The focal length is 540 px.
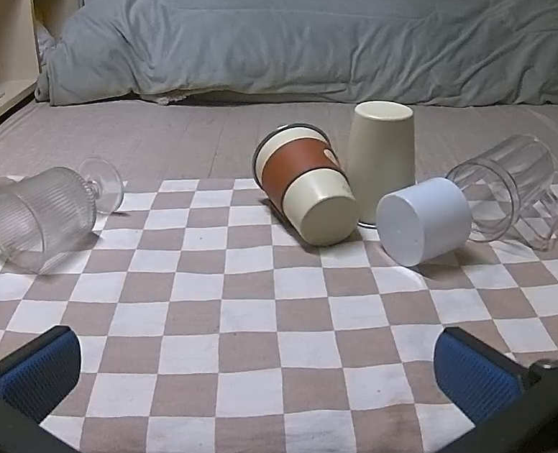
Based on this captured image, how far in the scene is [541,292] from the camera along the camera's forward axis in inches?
15.78

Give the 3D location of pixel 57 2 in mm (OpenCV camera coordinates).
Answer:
(-625, -632, 1334)

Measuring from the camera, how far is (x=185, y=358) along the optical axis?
0.348 meters

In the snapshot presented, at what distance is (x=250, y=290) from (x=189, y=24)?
81.1 centimetres

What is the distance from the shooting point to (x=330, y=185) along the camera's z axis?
17.79 inches

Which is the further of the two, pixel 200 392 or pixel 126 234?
pixel 126 234

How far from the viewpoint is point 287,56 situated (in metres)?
1.071

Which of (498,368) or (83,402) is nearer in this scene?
(498,368)

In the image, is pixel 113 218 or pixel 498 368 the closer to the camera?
pixel 498 368

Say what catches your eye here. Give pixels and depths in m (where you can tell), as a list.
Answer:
- clear mug (510, 195)
- brown-banded cup (308, 185): 0.457 m
- grey duvet (387, 26): 1.100 m
- checkered cloth (186, 314): 0.387 m
- cream cup (380, 149): 0.477 m
- white cup (423, 221): 0.408 m

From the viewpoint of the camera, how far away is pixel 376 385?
327mm

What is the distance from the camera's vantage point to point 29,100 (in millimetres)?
1086

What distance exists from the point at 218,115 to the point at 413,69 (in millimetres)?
430

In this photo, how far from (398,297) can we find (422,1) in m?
0.976

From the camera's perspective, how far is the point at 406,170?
491mm

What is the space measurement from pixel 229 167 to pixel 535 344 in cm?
55.3

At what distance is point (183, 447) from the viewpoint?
28.4cm

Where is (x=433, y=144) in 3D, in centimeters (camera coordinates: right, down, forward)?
(26.8, -13.9, 89.4)
